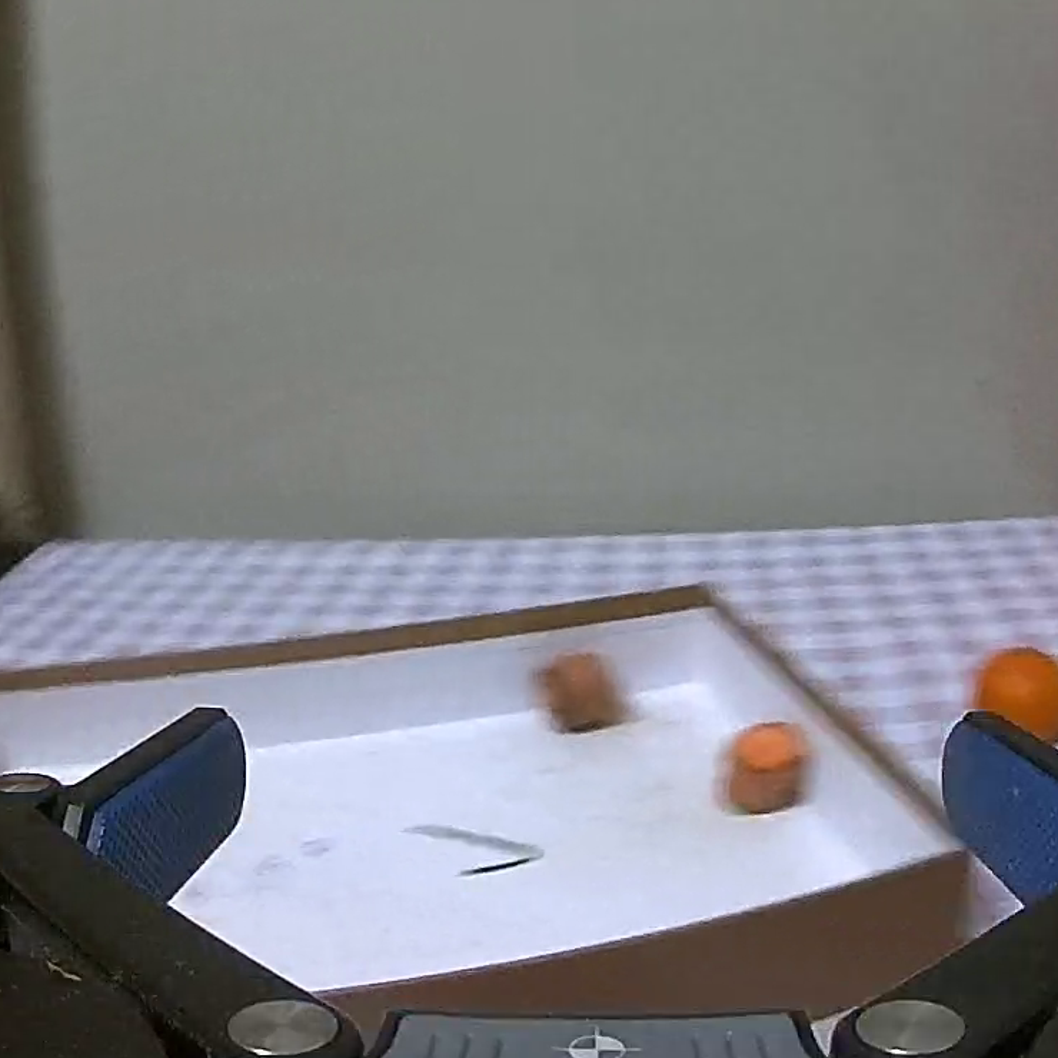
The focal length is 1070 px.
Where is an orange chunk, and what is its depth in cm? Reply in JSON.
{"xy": [767, 762], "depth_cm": 34.5}
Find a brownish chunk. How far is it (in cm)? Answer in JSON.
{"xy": [581, 691], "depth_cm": 40.9}
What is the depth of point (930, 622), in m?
0.50
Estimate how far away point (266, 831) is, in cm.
35.0
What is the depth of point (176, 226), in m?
0.68
